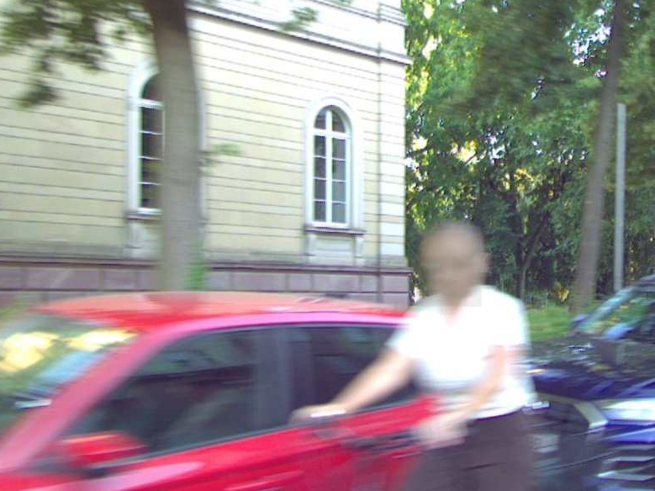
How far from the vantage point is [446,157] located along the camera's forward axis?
5758 centimetres

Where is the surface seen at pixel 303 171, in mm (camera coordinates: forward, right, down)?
(23048, -643, -1927)

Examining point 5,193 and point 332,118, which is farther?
point 332,118

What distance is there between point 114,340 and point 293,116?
66.0ft

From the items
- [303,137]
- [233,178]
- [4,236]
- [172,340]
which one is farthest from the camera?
[303,137]

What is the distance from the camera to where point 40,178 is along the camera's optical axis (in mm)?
18705

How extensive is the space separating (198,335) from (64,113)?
17.0 metres

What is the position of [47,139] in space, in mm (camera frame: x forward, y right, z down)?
(18819, -6103, -2211)

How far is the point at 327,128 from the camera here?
940 inches

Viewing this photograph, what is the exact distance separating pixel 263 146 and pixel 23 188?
250 inches

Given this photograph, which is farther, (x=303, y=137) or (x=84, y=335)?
(x=303, y=137)

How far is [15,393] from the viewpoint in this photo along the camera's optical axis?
10.1 ft

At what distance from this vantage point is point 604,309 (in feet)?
23.0

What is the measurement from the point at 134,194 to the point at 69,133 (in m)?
3.89

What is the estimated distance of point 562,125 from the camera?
111ft

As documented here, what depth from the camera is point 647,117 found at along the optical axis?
56.7ft

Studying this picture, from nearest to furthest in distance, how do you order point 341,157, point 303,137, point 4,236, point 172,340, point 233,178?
point 172,340, point 4,236, point 233,178, point 303,137, point 341,157

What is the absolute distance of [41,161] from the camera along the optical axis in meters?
18.7

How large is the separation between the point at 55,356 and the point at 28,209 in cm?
1630

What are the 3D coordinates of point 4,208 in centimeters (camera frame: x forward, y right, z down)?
(1821, -682, -74)

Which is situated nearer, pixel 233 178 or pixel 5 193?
pixel 5 193

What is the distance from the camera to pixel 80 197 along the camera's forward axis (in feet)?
63.0

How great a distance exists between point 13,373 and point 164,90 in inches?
185
